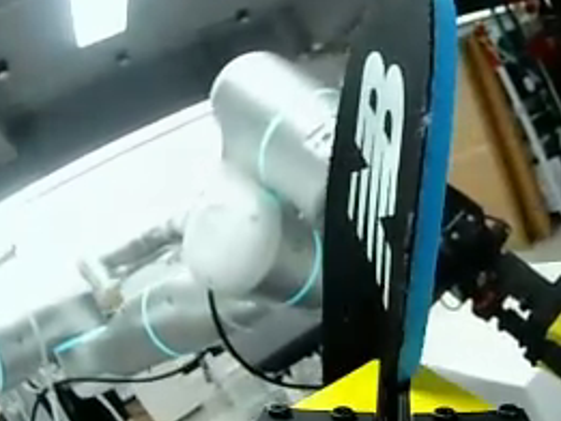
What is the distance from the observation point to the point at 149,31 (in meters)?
4.370

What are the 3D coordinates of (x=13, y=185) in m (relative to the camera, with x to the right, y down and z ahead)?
(-3.020, -0.247, 4.459)

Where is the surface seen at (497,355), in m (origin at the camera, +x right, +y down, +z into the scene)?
(0.289, 0.205, 0.553)

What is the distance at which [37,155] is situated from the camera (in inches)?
179.62

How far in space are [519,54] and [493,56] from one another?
20.7 cm

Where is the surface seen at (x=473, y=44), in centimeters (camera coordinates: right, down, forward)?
(144.4, -130.9, 312.6)

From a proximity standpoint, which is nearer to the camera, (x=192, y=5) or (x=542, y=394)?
(x=542, y=394)

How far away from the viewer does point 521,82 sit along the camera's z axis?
3.033 metres

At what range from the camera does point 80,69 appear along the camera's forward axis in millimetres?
4345

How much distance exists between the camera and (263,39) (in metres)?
5.340

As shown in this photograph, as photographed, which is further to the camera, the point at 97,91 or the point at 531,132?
the point at 97,91

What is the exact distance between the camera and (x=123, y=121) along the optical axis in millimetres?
4871

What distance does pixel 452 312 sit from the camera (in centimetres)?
76.9

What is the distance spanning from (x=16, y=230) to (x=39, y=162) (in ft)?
2.554

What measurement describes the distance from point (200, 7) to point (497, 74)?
303.7 cm

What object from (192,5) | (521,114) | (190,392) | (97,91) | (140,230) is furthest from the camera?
(97,91)

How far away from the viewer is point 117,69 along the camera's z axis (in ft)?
15.813

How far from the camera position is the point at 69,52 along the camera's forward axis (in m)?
3.924

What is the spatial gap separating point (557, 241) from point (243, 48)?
161.12 inches

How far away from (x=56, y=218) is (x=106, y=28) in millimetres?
2937

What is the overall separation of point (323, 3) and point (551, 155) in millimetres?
3165

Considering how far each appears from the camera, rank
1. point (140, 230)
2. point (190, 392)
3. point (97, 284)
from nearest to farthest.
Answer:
point (97, 284), point (140, 230), point (190, 392)

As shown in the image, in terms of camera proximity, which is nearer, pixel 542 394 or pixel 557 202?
pixel 542 394
